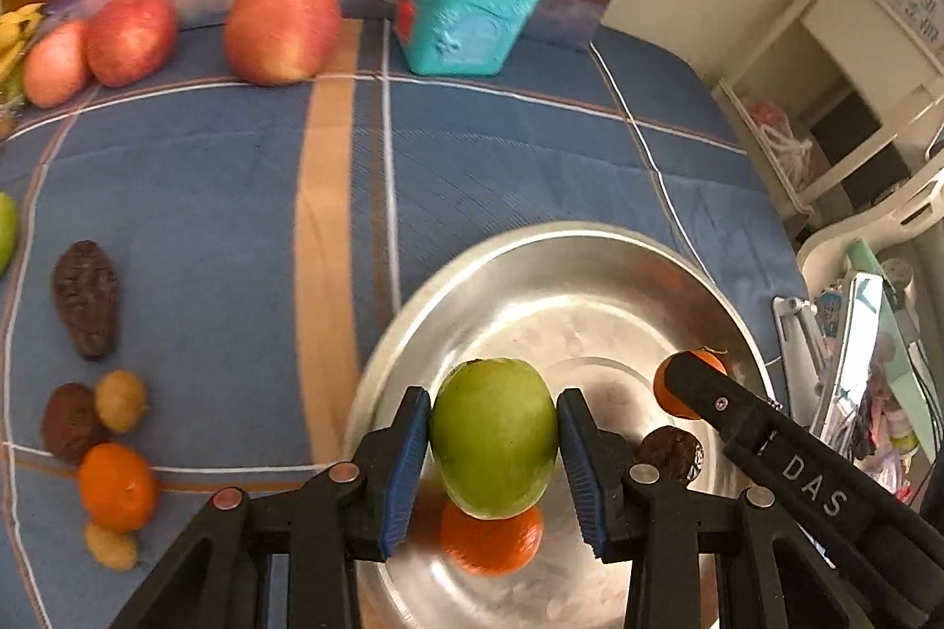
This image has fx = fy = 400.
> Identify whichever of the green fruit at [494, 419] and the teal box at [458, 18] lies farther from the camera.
That would be the teal box.
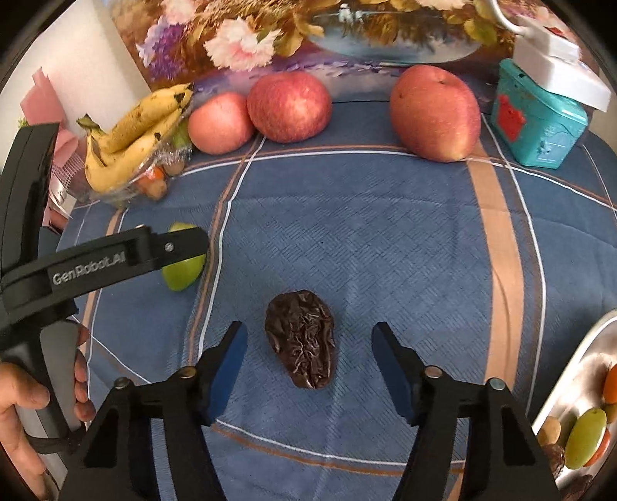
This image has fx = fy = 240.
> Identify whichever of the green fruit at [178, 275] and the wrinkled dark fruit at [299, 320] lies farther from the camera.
That would be the green fruit.
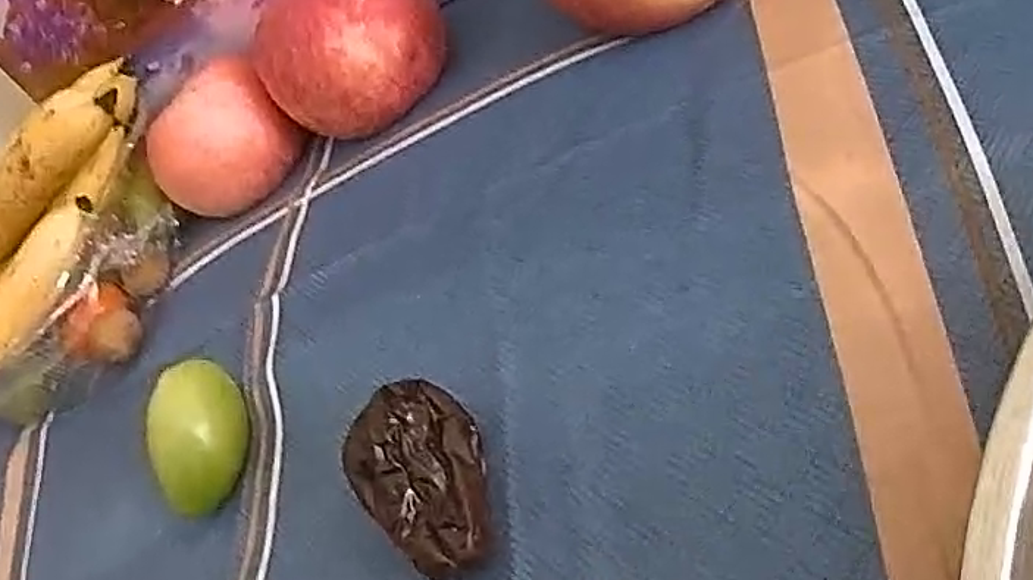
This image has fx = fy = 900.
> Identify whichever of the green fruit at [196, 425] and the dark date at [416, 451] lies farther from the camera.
That would be the green fruit.
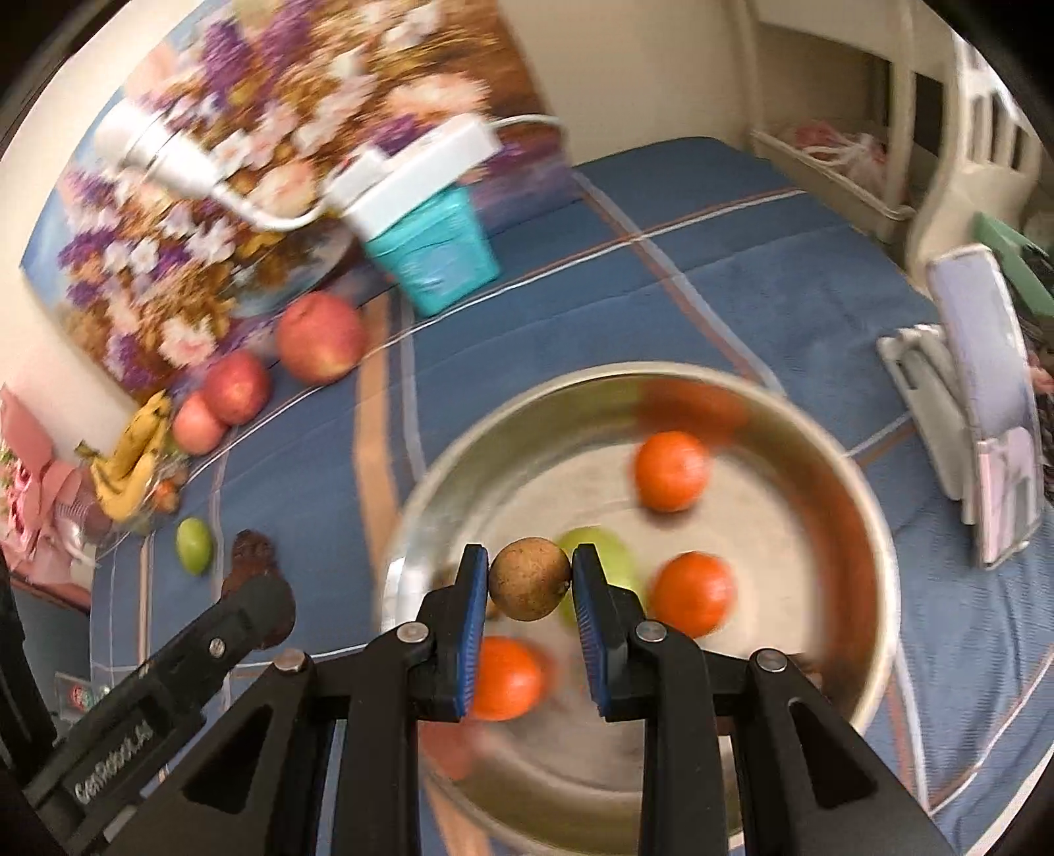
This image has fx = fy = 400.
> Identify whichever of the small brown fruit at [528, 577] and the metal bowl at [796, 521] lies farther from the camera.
That would be the metal bowl.
